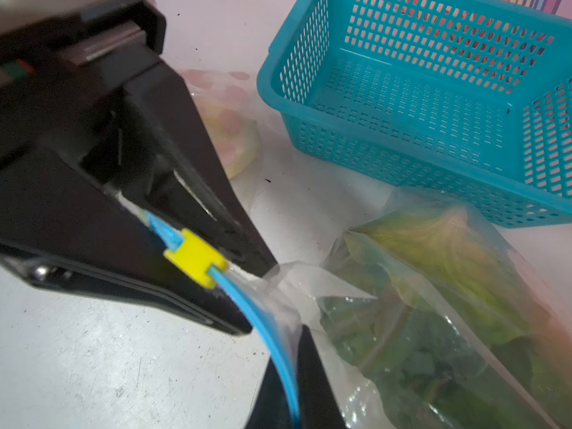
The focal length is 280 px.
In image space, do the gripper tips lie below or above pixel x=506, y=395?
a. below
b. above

b

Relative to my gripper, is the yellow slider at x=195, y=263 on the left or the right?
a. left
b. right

a

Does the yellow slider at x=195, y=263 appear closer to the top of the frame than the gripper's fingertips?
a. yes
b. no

a

